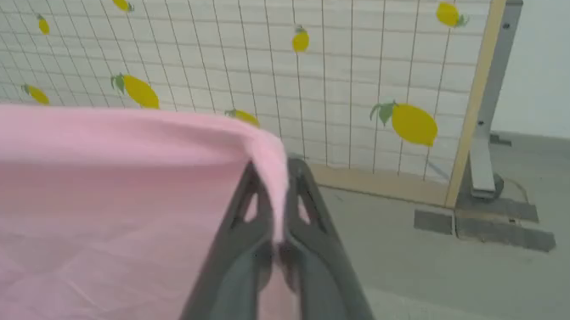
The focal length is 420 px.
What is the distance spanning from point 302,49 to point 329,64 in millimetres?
53

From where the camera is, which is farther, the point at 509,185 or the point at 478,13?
the point at 509,185

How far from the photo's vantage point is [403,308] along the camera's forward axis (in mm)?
367

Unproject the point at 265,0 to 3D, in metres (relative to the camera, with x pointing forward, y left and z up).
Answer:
(0.681, 0.031, 0.265)

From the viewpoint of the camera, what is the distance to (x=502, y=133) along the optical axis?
2.979 ft

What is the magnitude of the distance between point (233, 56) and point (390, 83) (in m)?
0.290

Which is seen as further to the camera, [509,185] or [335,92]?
[509,185]

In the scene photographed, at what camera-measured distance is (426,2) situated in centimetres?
60.9

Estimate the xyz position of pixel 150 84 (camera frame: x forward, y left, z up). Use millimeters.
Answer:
(892, 290, 164)

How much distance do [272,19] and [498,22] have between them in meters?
0.343

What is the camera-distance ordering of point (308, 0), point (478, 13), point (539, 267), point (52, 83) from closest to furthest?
point (478, 13)
point (308, 0)
point (539, 267)
point (52, 83)

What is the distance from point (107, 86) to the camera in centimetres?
93.9

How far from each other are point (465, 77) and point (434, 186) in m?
0.244

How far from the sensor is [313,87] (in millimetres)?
769

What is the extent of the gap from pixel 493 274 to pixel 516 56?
15.56 inches

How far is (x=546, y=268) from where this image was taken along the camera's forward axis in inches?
29.33

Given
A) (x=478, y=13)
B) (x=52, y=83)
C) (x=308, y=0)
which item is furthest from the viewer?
(x=52, y=83)

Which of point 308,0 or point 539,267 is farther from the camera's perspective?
point 539,267

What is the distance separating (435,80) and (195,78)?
1.489 ft

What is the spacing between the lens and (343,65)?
0.720 m

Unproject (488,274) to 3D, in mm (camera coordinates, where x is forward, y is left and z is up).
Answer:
(746, -345, -194)

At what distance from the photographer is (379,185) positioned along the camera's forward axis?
877 millimetres

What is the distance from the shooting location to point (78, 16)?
82.4cm
